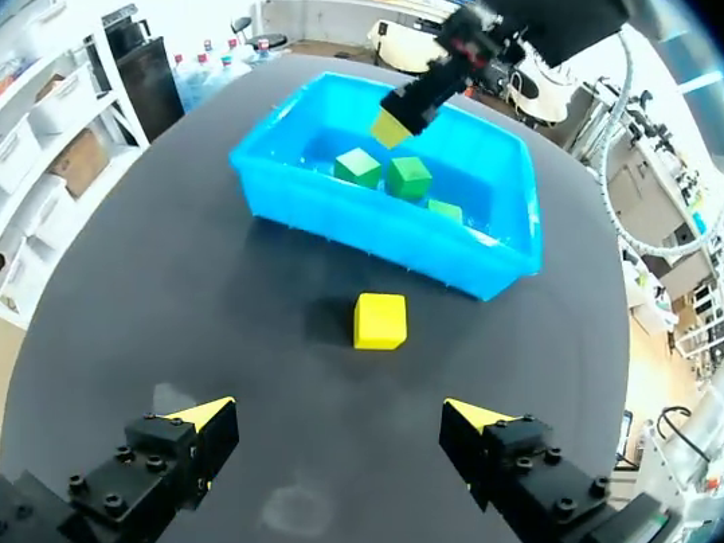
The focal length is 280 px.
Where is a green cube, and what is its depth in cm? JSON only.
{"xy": [356, 167], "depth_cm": 22.1}
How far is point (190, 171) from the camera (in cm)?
26.0
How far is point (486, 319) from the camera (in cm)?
21.6
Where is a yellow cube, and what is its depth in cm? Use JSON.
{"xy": [380, 313], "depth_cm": 17.8}
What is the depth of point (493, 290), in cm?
19.9
